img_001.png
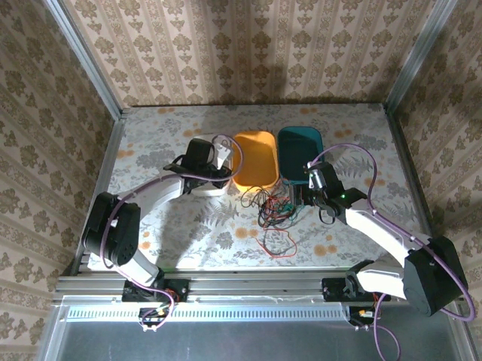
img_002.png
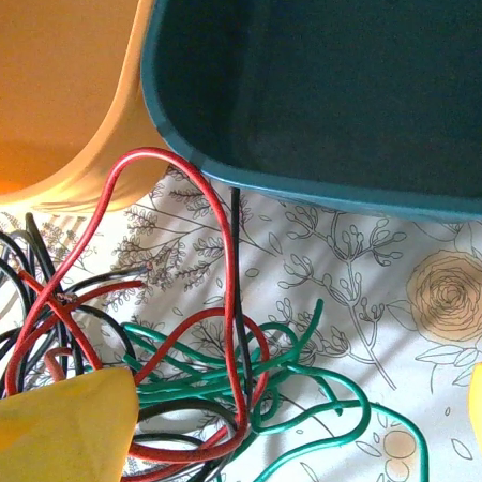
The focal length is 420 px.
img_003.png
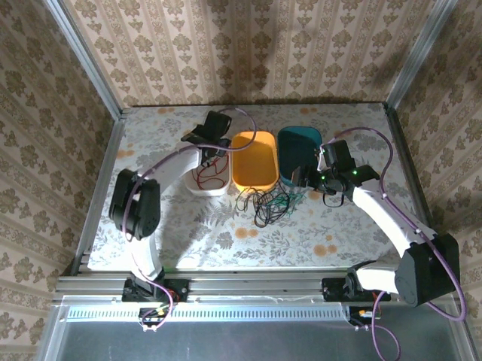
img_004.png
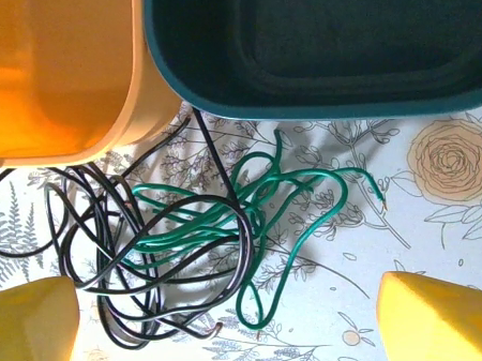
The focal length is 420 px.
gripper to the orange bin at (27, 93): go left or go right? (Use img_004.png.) Left
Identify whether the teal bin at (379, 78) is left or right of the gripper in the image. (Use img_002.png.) Right
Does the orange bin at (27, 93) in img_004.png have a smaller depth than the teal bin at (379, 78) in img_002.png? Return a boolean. False
